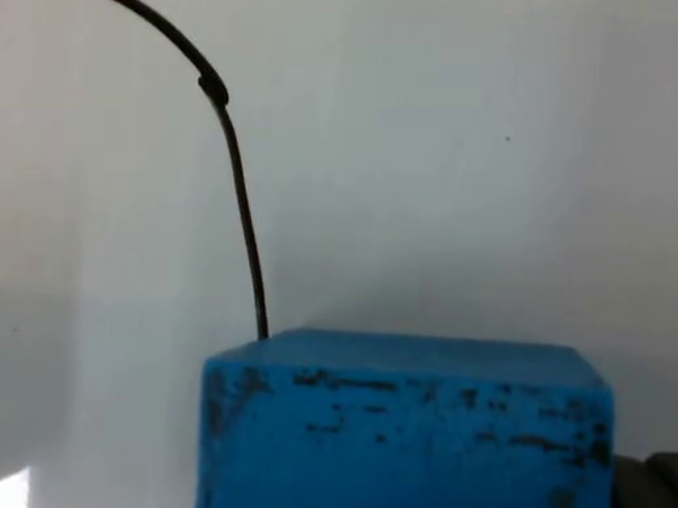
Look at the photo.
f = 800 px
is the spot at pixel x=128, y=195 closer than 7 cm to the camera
no

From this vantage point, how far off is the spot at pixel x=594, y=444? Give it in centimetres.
Depth: 9.3 cm.

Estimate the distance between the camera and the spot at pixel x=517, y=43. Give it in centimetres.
Looks like 14.4 cm.

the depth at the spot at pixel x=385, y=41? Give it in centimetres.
Roughly 14.8 cm.

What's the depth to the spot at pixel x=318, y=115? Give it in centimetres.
Depth: 15.0 cm.

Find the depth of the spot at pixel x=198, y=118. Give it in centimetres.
Its depth is about 15.4 cm.

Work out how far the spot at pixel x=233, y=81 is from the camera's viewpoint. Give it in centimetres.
Looks like 15.3 cm.

